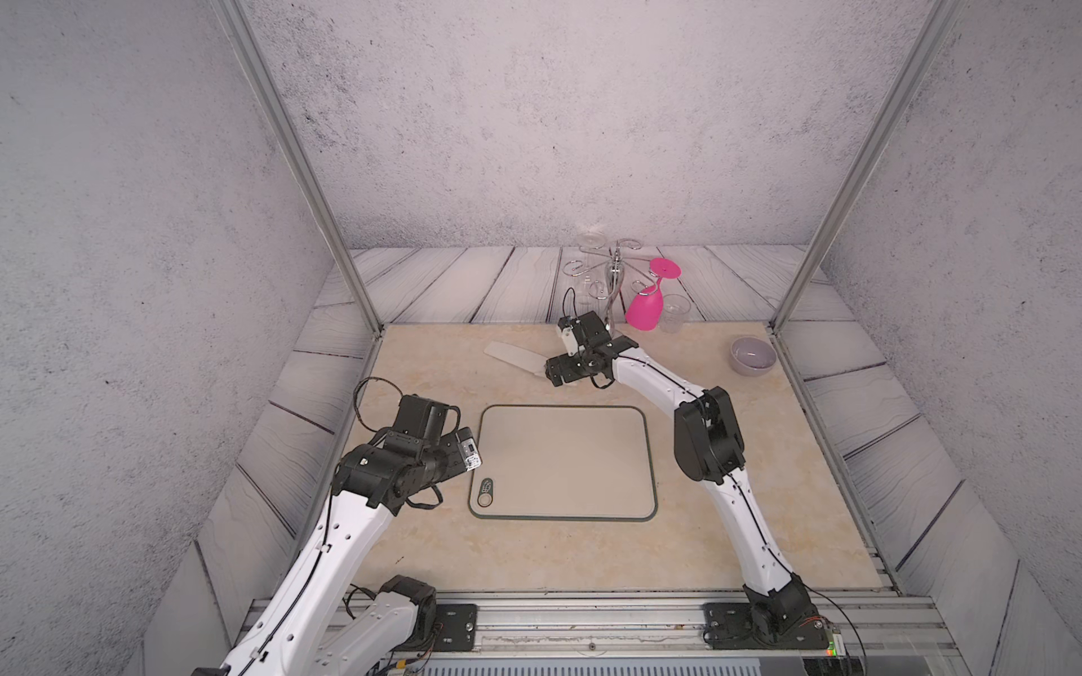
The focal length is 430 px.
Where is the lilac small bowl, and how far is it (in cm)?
(750, 356), 111.5 cm
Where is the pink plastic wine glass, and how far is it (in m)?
(644, 311), 1.050 m
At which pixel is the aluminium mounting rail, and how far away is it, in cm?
(639, 623), 75.6 cm
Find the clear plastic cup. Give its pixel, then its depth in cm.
(675, 306), 122.1 cm
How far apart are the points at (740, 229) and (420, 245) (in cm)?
79.9
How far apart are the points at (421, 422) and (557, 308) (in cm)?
74.3
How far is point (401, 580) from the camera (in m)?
0.68
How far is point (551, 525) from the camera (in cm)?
86.6
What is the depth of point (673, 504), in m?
0.89
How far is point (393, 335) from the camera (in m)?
1.24
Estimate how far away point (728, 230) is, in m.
1.05
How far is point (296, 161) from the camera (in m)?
0.88
